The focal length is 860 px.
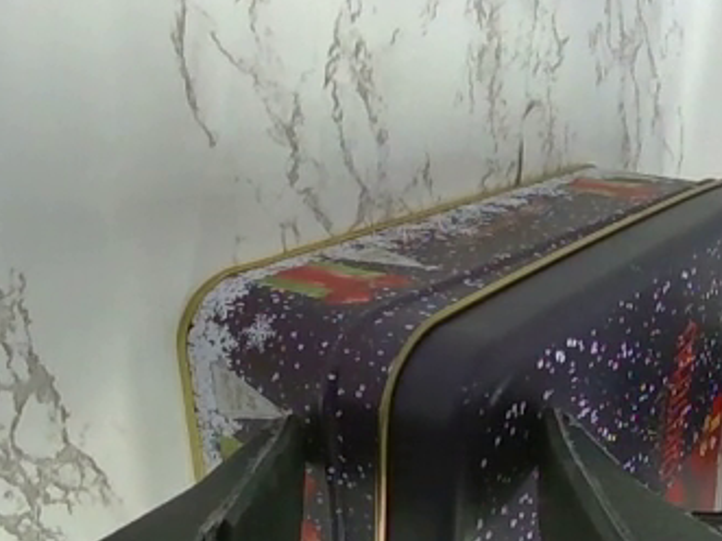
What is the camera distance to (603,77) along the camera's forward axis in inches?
11.00

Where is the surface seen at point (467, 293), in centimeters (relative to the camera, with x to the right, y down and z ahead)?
(2.0, 0.4, 15.5)

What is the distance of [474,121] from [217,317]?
10.1 cm

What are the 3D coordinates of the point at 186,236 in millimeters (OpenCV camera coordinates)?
(-34, -6, 171)

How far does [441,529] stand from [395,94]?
0.11 meters

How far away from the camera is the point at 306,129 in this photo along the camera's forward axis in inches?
7.45

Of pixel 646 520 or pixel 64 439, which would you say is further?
pixel 64 439

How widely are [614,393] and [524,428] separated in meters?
0.04

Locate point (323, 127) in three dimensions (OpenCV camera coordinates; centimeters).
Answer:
(-0.8, -3.1, 19.3)

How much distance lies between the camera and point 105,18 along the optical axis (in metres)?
0.15

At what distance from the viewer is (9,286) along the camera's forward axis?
0.482 feet

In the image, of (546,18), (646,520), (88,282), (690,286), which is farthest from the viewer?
(546,18)

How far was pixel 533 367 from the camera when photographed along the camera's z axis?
0.14 meters

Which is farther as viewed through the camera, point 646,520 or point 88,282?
point 88,282

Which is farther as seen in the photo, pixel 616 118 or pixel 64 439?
pixel 616 118

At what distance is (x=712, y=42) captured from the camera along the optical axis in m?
0.34

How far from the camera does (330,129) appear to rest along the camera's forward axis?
195mm

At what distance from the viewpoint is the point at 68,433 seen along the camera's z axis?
159 mm

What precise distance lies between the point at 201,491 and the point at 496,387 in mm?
50

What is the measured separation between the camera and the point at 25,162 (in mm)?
145

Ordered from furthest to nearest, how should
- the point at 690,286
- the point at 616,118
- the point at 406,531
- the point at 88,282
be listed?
1. the point at 616,118
2. the point at 690,286
3. the point at 88,282
4. the point at 406,531

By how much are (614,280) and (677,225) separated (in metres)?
0.04
